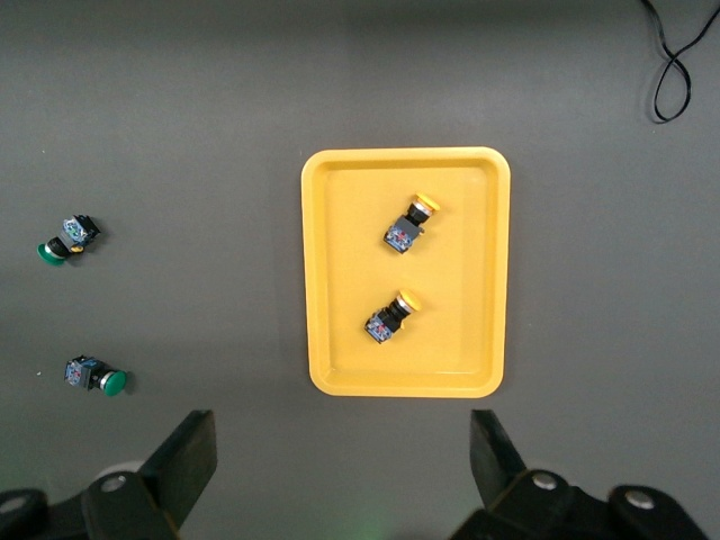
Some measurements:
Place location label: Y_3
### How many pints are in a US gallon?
There are 8 pints in a US gallon.

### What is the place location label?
The place location label is Y_3.

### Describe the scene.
A yellow tray sits on a gray surface, holding two small black parts with yellow caps. Two similar parts with green caps lie to the left of the tray. Black gripper parts show along the bottom edge, and a black cable is at the top right.

### Estimate depth: the yellow tray at (339,282). Answer in inches. A rough figure will do. Return JSON.
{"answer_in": 24}

### The surface at (459,470) — depth (inches)? A rough figure will do. Return JSON.
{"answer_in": 25}

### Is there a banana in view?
No, there isn't.

### Estimate the camera's range to the surface at (565,227). Answer in inches. A rough figure will do. Return JSON.
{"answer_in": 23}

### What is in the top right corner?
A looped black cable.

### What depth would a depth sensor at the camera report for the surface at (395,395) (inches)? A rough figure will do. Return JSON.
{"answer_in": 24}

